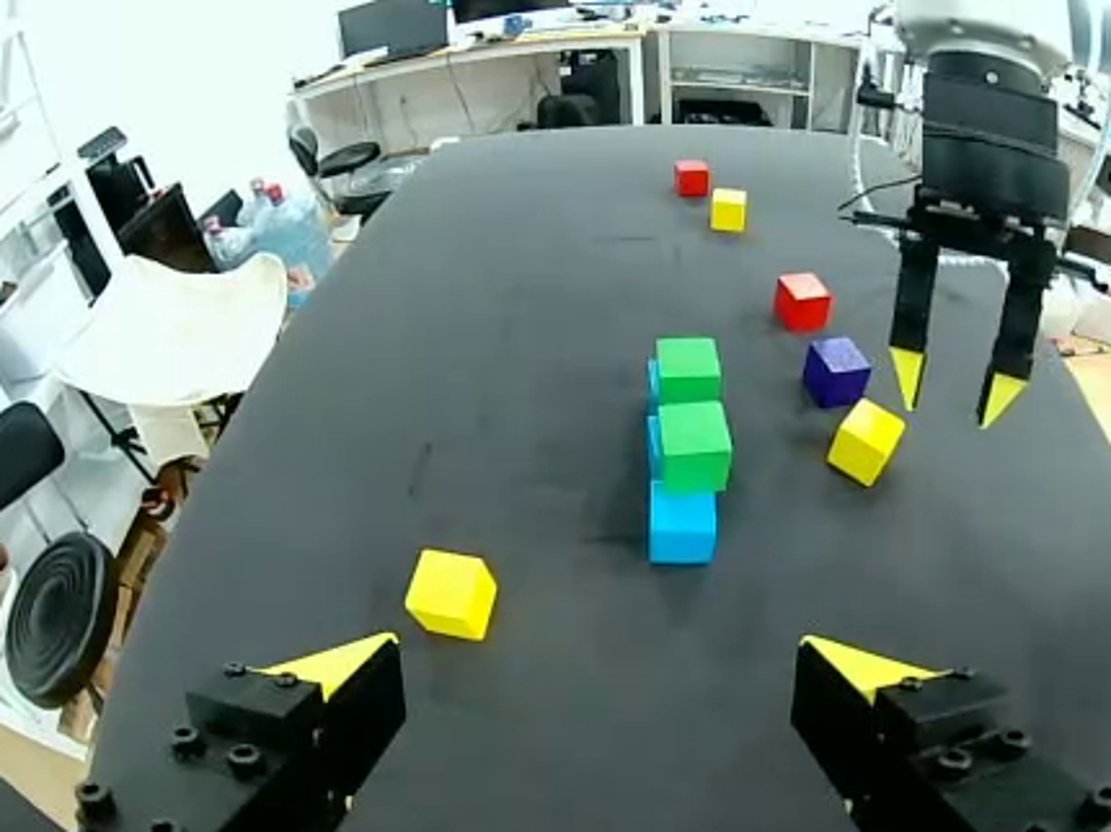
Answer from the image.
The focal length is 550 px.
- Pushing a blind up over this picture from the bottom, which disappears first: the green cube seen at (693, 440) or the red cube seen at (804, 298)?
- The green cube
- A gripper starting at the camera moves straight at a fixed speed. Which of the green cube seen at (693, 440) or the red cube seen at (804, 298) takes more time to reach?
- The red cube
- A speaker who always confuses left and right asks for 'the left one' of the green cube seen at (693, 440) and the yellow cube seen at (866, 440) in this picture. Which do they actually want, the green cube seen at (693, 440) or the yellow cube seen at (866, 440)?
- The yellow cube
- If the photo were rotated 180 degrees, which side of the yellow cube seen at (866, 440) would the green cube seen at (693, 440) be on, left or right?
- Right
